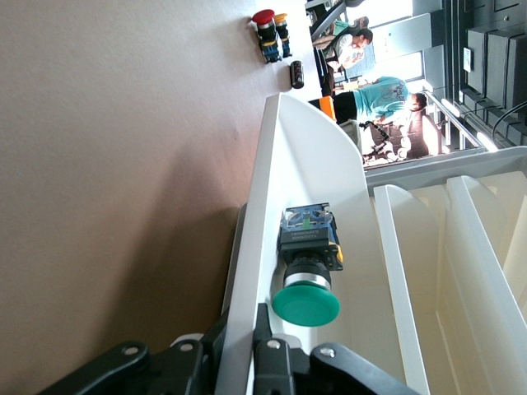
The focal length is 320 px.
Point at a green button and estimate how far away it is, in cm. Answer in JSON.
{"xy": [305, 304], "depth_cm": 18.8}
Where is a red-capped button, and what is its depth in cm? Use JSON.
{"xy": [264, 16], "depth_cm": 50.3}
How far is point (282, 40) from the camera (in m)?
0.605
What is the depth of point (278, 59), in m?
0.559
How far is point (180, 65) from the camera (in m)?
0.284
